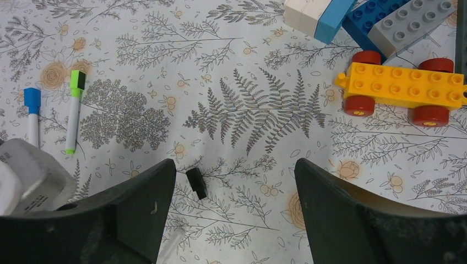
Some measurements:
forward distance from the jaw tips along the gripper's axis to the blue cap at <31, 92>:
0.157 m
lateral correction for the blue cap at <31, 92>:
Left
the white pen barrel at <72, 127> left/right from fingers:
0.202 m to the left
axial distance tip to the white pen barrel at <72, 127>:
0.112 m
